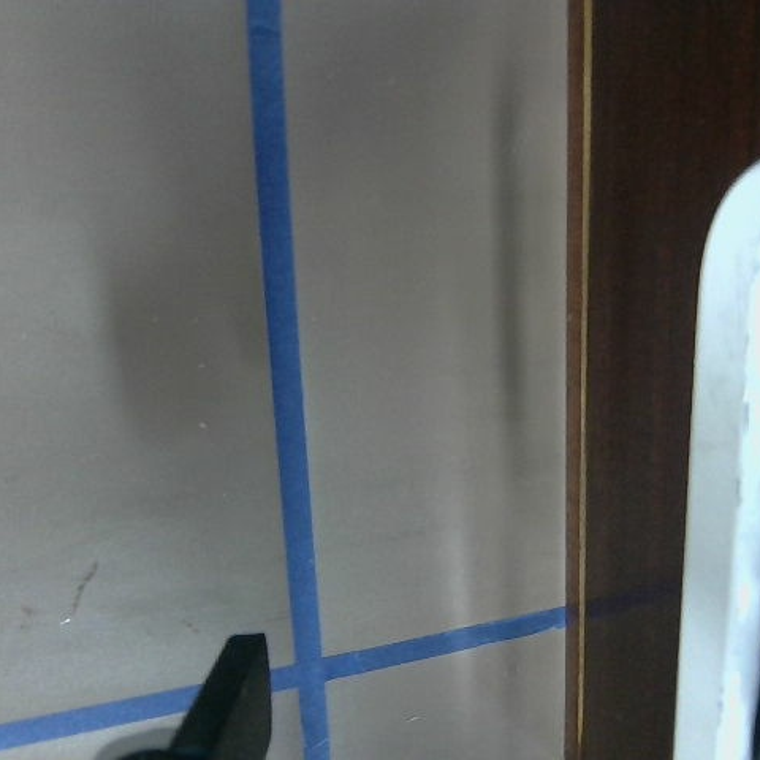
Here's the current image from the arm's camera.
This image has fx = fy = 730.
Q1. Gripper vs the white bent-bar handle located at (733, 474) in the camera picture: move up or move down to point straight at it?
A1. Up.

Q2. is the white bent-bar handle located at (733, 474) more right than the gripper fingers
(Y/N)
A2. Y.

